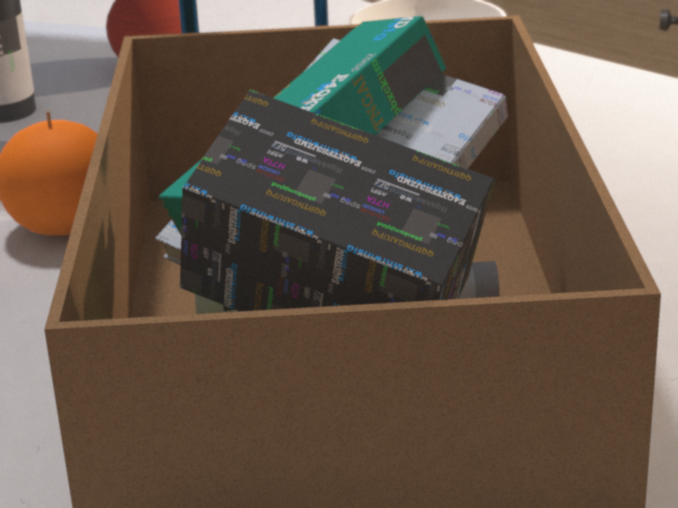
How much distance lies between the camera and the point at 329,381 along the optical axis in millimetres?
612

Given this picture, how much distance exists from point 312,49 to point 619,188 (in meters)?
0.23

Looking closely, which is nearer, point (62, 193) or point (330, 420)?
point (330, 420)

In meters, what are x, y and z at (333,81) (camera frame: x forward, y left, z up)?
(0.776, 0.003, 0.094)

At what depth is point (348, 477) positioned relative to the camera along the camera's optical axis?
636mm

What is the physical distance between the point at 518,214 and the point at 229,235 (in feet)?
1.14

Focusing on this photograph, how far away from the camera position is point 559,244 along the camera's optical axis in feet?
2.64

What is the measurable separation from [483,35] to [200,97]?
192mm

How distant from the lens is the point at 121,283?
807mm

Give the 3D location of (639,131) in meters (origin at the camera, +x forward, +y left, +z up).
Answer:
(1.061, -0.225, 0.092)

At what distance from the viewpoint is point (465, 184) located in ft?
2.11

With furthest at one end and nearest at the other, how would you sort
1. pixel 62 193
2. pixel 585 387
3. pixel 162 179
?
1. pixel 162 179
2. pixel 62 193
3. pixel 585 387

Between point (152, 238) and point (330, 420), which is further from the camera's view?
point (152, 238)

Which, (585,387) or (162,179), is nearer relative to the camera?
(585,387)

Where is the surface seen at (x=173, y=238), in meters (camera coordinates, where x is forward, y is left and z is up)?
(0.770, 0.090, 0.008)

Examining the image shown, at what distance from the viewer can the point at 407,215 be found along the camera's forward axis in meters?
0.63

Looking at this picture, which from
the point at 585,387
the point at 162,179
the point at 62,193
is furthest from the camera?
the point at 162,179

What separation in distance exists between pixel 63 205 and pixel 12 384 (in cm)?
16.1

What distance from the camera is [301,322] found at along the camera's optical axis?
0.60 m

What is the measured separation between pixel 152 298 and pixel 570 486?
0.31m

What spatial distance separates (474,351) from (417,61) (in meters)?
0.25

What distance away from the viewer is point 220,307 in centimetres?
76.7

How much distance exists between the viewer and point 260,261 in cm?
63.9
